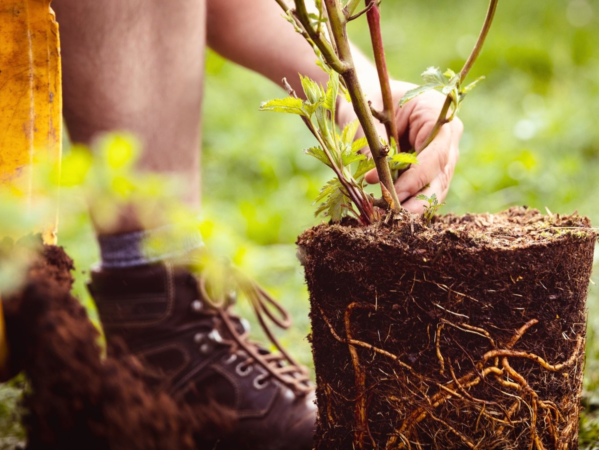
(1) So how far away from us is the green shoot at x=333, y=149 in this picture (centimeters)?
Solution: It's roughly 53.6 centimeters from the lens.
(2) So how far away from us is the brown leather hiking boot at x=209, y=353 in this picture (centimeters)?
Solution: It's roughly 74.6 centimeters from the lens.
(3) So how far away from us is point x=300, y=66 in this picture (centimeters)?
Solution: It's roughly 71.6 centimeters from the lens.
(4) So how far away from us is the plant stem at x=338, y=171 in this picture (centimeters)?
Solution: It's roughly 53.5 centimeters from the lens.
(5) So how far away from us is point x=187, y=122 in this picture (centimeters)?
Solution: It's roughly 83.3 centimeters from the lens.
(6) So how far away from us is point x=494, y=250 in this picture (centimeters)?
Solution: It's roughly 51.3 centimeters from the lens.
